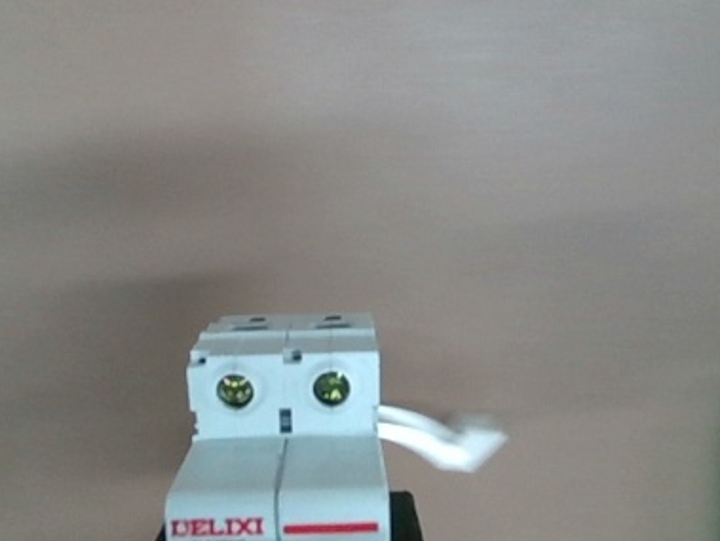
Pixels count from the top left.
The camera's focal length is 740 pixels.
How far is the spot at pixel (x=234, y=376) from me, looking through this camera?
Approximately 13.8 centimeters.
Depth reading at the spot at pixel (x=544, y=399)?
The camera is 30.4 centimeters from the spot at pixel (x=544, y=399).
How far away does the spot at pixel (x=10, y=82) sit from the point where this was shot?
Roughly 26.7 centimeters from the viewpoint.
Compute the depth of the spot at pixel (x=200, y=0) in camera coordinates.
Roughly 26.5 centimeters.
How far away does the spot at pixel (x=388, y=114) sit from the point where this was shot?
The depth is 27.7 centimeters.
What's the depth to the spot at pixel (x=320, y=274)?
It's 28.9 centimeters away.
